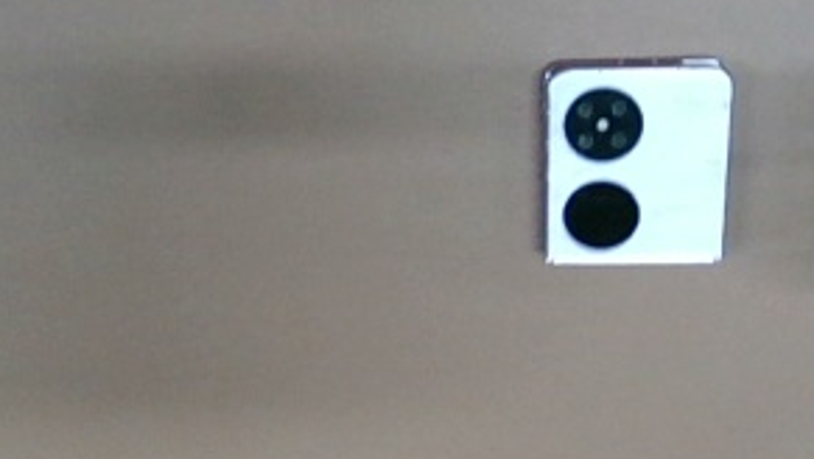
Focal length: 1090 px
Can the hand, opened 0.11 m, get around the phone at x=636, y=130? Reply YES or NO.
YES
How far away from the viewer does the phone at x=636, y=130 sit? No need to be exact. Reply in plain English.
The camera is separated from the phone at x=636, y=130 by 45 cm.
